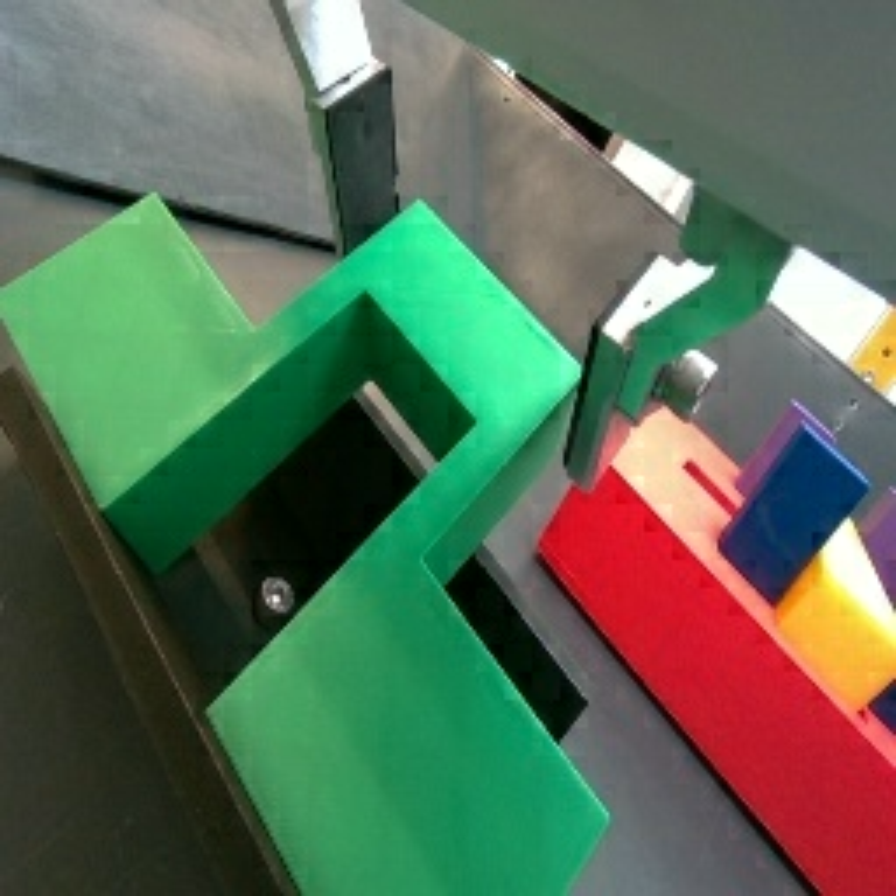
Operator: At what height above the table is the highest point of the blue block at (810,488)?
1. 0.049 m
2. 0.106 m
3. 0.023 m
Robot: 2. 0.106 m
